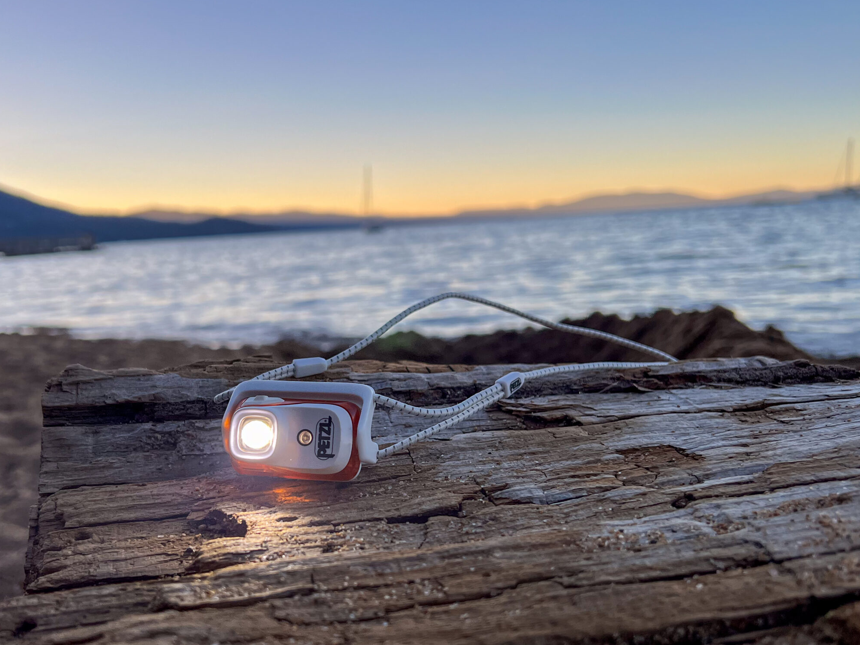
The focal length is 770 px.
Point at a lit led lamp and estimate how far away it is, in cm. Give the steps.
Location: (350, 406)
Edge pixels: (224, 442), (672, 356)
Span in the image = sqrt((672 - 224)**2 + (442 - 356)**2) = 456 px
Physical span ~ 16.0 cm
Depth = focal length * physical span / span in the image = 770 * 16.0 / 456 = 27.0 cm
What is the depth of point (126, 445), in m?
0.308
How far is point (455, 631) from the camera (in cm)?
19.5
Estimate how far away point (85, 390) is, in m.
0.329
